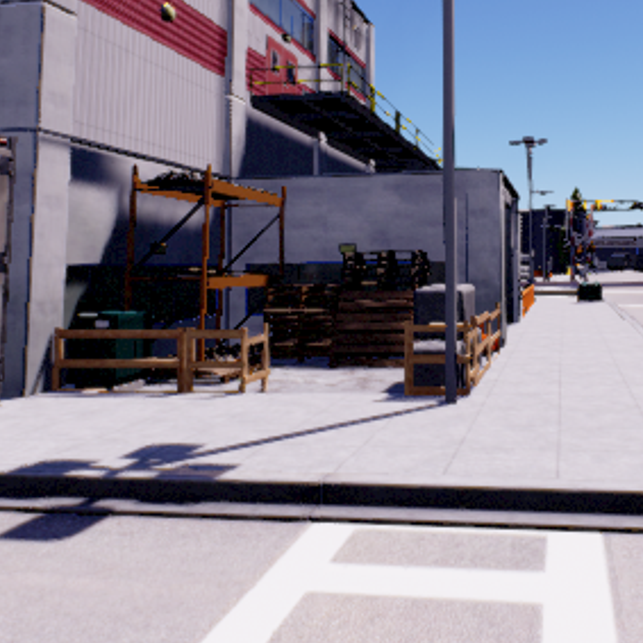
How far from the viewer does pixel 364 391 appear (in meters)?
14.7

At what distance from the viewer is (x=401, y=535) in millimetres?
7467

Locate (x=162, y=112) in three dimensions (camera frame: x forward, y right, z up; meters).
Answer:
(18.78, -3.89, 5.38)

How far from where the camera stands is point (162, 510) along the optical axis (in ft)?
28.0

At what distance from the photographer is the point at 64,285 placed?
16.2 metres

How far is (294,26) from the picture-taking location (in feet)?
89.0

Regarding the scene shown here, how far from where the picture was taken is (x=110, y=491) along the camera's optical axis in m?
9.16

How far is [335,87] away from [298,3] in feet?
16.9

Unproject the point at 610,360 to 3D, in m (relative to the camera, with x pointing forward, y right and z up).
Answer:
(16.65, 6.84, -0.90)

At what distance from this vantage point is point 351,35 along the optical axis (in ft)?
111

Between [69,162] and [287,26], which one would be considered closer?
[69,162]

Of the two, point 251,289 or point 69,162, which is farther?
point 251,289

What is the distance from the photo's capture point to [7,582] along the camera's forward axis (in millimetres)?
7159

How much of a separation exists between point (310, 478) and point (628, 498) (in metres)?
3.37

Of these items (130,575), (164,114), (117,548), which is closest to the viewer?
(130,575)

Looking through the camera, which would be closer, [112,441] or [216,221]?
[112,441]

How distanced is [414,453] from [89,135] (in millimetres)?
10737

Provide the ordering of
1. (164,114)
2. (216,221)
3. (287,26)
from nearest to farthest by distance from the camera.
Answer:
(164,114) < (216,221) < (287,26)

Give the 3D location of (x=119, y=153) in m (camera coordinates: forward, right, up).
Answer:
(17.13, -4.40, 3.91)

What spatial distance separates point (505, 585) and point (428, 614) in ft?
2.53

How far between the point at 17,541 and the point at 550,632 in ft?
17.1

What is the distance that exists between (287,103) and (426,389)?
47.3 feet

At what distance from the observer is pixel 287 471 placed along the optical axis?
29.3ft
